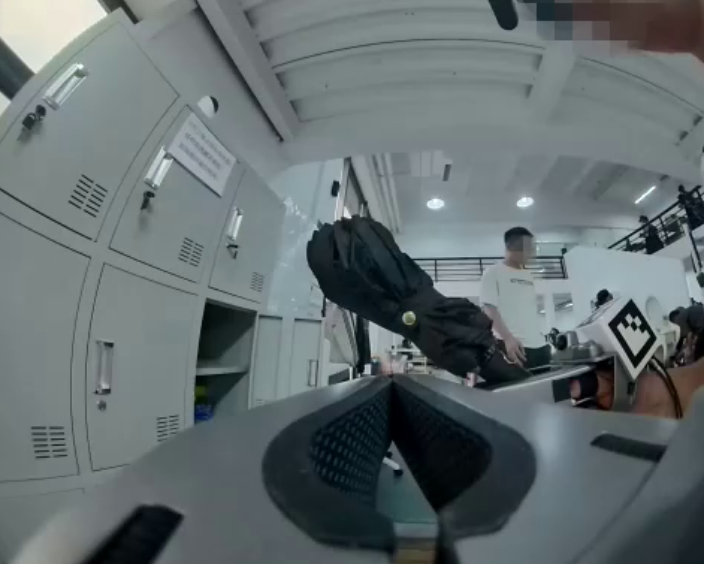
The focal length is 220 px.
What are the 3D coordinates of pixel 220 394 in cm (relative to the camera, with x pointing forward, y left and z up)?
(84.2, 55.2, -46.4)

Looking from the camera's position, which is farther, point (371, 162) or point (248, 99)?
point (371, 162)

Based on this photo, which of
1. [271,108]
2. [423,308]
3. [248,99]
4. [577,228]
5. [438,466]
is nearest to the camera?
[438,466]

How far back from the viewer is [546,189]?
403.3 centimetres

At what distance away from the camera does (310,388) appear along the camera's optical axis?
774mm

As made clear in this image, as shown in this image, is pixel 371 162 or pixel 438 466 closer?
pixel 438 466

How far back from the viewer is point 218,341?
905 millimetres

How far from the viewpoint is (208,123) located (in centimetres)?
53.7

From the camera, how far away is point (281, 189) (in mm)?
1706

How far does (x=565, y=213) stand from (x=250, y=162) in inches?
291.24

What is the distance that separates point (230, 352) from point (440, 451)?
3.253ft

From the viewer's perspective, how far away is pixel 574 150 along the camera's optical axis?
1030 millimetres

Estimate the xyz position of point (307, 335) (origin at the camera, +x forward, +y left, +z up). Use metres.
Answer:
(0.820, 0.165, -0.197)

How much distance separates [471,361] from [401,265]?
0.383 feet

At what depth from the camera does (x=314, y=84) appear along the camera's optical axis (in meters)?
1.307

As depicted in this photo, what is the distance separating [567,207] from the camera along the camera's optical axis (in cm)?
427.7

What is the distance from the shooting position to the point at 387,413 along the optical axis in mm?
98

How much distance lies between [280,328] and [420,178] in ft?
16.787

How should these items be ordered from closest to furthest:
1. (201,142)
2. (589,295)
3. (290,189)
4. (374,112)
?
(201,142)
(374,112)
(290,189)
(589,295)

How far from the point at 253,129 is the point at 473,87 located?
1544 mm

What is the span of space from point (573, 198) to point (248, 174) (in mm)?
7078

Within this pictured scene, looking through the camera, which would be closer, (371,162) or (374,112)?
(374,112)

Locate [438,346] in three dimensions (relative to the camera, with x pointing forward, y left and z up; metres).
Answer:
(0.202, -0.082, -0.063)
